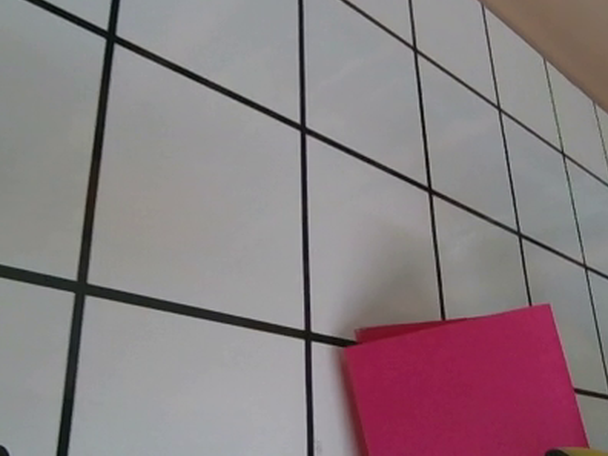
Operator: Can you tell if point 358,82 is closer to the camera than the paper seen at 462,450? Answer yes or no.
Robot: No
